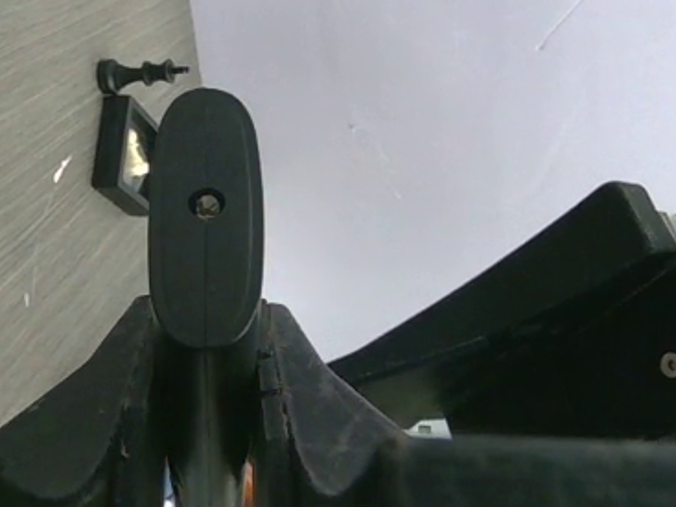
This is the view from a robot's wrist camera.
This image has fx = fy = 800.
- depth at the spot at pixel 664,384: 19.6 cm
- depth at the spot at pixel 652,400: 19.8 cm
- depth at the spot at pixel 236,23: 74.5 cm
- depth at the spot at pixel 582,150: 77.4 cm
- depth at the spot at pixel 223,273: 9.7 cm
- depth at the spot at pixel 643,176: 78.1 cm
